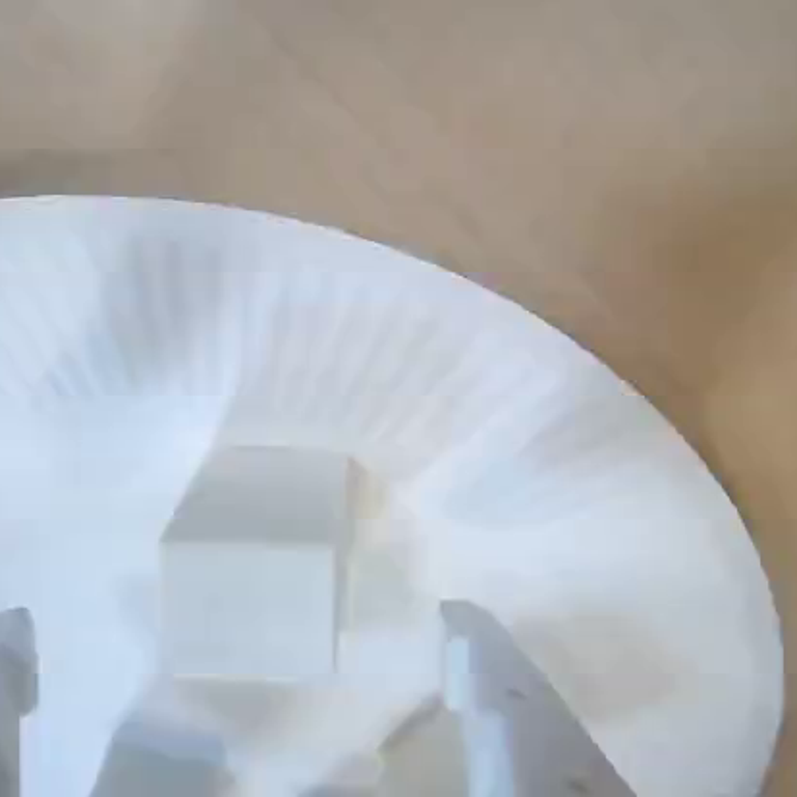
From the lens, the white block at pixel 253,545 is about 121 mm away.
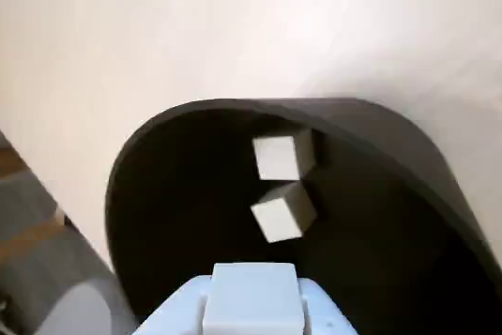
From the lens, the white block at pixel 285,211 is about 213 mm away.
